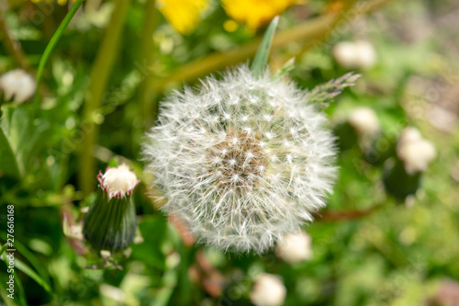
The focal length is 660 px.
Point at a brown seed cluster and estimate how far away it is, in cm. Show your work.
Position in the image: (238, 161)
Endpoints: (232, 189), (243, 131)
Size in pixels = sqrt((243 - 232)^2 + (189 - 131)^2) = 59 px
Actual size: about 1.3 cm
Depth = focal length * actual size / size in pixels = 660 * 1.3 / 59 = 14.5 cm
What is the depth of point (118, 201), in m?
0.143
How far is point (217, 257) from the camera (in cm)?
21.3
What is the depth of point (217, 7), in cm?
23.7
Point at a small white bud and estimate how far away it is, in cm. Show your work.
Position in the image: (415, 151)
Endpoints: (404, 129), (423, 170)
Size in pixels = sqrt((423 - 404)^2 + (170 - 129)^2) = 45 px
Actual size: about 1.4 cm
Depth = focal length * actual size / size in pixels = 660 * 1.4 / 45 = 20.5 cm
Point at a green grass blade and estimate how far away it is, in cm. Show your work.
Position in the image: (264, 49)
Endpoints: (255, 75), (276, 16)
Size in pixels = sqrt((276 - 255)^2 + (75 - 16)^2) = 63 px
Actual size: about 1.5 cm
Depth = focal length * actual size / size in pixels = 660 * 1.5 / 63 = 15.7 cm
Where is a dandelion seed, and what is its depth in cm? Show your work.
Position in the image: (244, 158)
Endpoints: (143, 153), (332, 164)
Size in pixels = sqrt((332 - 143)^2 + (164 - 153)^2) = 189 px
Actual size: about 4.2 cm
Depth = focal length * actual size / size in pixels = 660 * 4.2 / 189 = 14.7 cm
